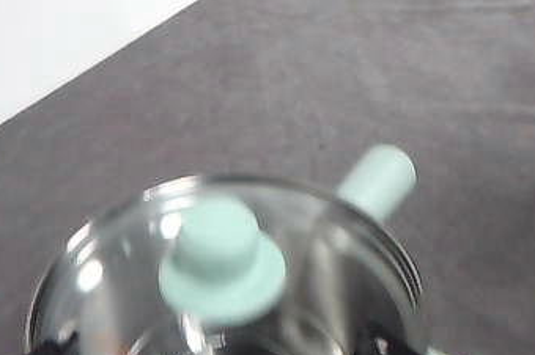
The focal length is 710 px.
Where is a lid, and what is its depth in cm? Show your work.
Location: (217, 297)
Opposite edges: (29, 338), (420, 338)
Size in pixels = 420 - 29 = 391 px
Physical size ≈ 15.3 cm
Distance = focal length · physical size / size in pixels = 710 · 15.3 / 391 = 27.8 cm
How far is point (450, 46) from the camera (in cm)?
73.0
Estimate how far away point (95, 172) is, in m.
0.613
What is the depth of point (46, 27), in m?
0.703
